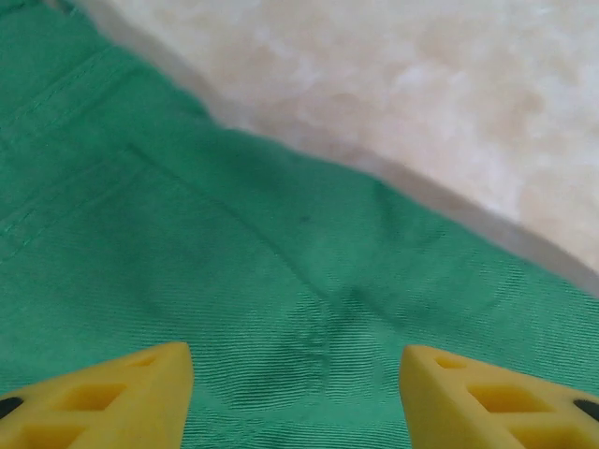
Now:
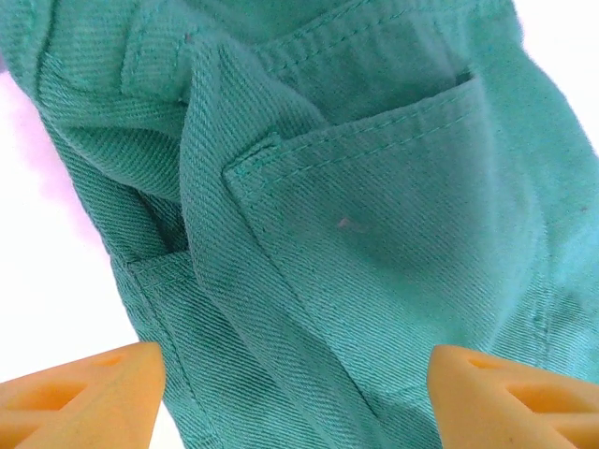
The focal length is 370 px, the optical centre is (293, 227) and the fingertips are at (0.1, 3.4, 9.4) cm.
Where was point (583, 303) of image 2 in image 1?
[365, 300]
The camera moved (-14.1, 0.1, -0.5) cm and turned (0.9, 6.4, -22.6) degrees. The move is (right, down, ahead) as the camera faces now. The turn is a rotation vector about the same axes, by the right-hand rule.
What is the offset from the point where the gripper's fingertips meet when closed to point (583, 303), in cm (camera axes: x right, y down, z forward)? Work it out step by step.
Match in image 1: (365, 300)
Lens distortion: small
With the camera's turn undone = (365, 300) rotated by (-0.9, -6.4, 22.6) degrees = (290, 319)
Parallax in x = 290 - 583 = -293 px
Pixels from centre = 290 - 293 = -3 px
Depth = (focal length * move right - pixels from centre * move ahead) / parallax = (370 * (-14.1) - (-3) * (-0.5)) / (-293) = (-5217 - 1.5) / (-293) = -5218.5 / (-293) = 17.8 cm
Right of the camera ~ 14.2 cm
Down from the camera ~ 3.7 cm
Offset = (right, down, depth) - fingertips = (14.2, 3.7, 17.8) - (0.1, 3.4, 9.4) = (14.1, 0.3, 8.4) cm
Between the fingers? no
